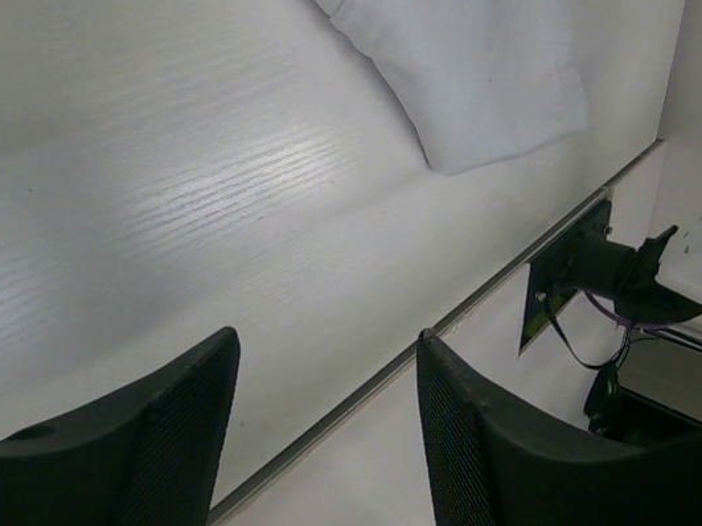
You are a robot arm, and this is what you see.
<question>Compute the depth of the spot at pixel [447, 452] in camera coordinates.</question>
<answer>4.0 inches</answer>
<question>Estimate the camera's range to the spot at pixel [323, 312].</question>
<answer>12.9 inches</answer>
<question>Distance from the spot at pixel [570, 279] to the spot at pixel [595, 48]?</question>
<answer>9.4 inches</answer>
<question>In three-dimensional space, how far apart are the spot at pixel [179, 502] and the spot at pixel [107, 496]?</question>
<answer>1.2 inches</answer>
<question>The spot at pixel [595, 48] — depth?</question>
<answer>19.5 inches</answer>
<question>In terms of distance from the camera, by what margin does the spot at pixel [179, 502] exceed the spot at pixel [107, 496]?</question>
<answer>1.1 inches</answer>
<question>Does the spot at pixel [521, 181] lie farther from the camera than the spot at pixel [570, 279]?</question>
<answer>No</answer>
